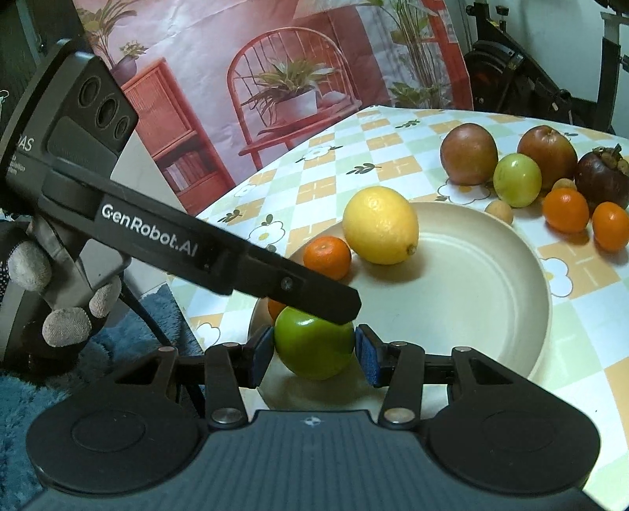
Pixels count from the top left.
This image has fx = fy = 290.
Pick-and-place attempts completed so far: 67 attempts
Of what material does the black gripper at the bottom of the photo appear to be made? Mostly plastic
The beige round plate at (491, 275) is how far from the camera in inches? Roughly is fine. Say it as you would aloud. Seven inches
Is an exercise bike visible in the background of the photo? Yes, it is.
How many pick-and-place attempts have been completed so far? 67 attempts
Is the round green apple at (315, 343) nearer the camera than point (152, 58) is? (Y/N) Y
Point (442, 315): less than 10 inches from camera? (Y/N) Y
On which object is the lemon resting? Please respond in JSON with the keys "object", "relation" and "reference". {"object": "lemon", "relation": "on", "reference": "plate"}
